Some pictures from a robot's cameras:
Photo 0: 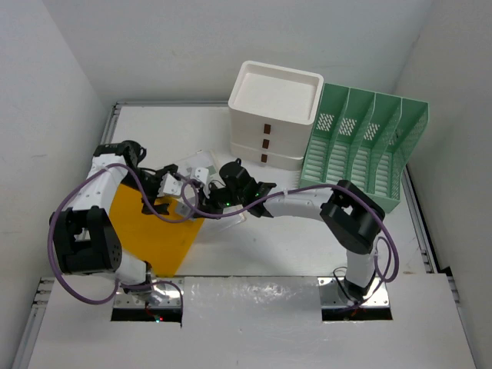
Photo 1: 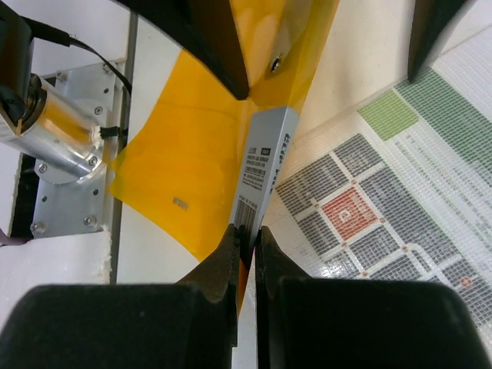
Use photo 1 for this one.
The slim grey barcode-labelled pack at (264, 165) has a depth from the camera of 139 mm.
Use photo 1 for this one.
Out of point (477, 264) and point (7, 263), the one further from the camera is point (7, 263).
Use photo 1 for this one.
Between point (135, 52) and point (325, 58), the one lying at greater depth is point (135, 52).
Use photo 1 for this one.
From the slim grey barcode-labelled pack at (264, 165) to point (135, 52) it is 303 mm.
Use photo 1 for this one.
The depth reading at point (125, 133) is 329 mm.
